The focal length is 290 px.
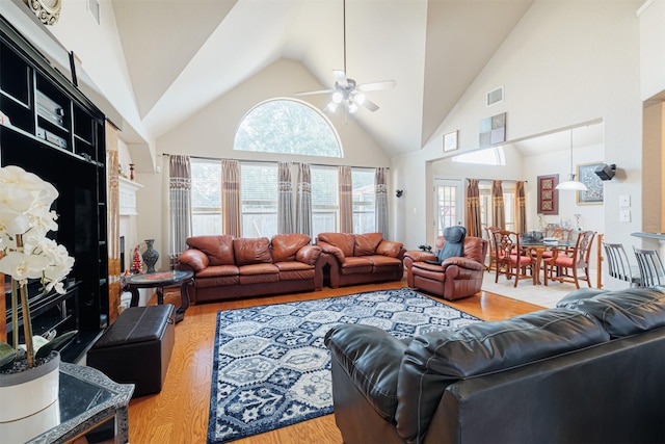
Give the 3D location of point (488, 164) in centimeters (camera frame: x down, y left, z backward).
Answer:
(-146, -400, -734)

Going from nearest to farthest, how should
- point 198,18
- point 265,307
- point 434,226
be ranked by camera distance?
point 198,18, point 265,307, point 434,226

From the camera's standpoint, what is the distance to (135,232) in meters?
4.63

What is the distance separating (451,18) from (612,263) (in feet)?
11.6

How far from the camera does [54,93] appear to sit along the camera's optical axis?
6.55 feet

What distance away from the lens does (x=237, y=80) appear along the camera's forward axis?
5023 millimetres

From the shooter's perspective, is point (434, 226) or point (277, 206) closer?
point (277, 206)

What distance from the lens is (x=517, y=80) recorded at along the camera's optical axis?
159 inches

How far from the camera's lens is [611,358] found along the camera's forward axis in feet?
3.20

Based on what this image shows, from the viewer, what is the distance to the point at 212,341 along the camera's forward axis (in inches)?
115

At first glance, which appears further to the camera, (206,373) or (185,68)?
(185,68)

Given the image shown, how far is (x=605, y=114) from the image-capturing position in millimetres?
3174

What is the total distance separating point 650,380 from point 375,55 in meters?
4.85

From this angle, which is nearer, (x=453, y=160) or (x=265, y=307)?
(x=265, y=307)

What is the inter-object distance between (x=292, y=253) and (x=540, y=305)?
152 inches

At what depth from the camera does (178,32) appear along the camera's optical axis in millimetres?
2975

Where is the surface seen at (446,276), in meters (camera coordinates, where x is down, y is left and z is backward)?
(0.79, -1.67, -4.20)

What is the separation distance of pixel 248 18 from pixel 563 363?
4.02m

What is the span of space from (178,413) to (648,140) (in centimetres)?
481

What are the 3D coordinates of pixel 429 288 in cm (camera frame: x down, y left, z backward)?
(103, -151, -445)

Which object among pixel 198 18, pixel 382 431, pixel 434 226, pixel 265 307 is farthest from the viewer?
pixel 434 226

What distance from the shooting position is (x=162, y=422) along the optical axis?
1.79 meters

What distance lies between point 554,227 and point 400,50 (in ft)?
19.5
